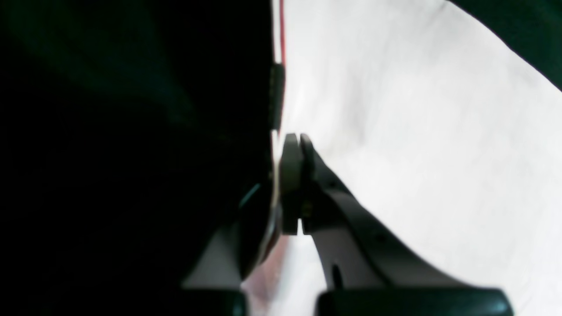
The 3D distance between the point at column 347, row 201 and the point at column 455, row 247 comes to 11.3 centimetres.
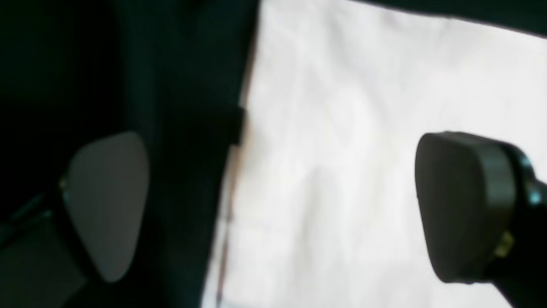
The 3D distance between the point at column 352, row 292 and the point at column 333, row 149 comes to 7.4 centimetres.
